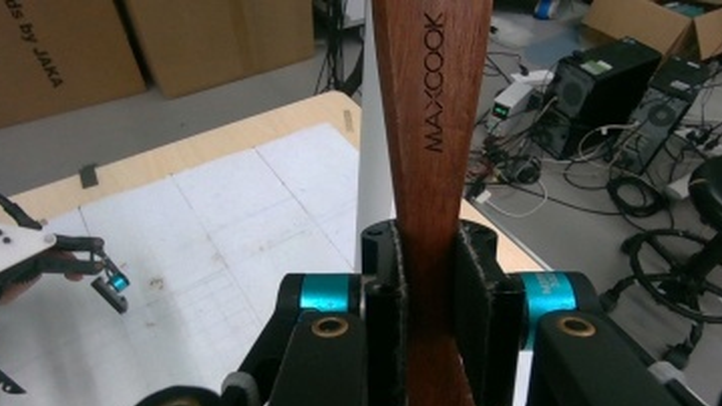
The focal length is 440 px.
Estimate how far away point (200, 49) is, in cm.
180.5
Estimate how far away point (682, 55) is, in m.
1.966
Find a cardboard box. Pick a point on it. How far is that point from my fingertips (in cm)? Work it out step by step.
Where the fingertips would meet: pixel (414, 266), depth ≈ 11.2 cm
Cardboard box: pixel (210, 41), depth ≈ 180.8 cm
Ahead = object depth − fingertip depth = 180.8 − 11.2 = 169.6 cm
Right of the fingertips ≈ -71.4 cm
Down from the fingertips ≈ -83.6 cm
Total distance = √(ahead² + right² + down²) = √(169.6² + (-71.4)² + (-83.6)²) = 202.1 cm
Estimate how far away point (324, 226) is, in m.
0.581
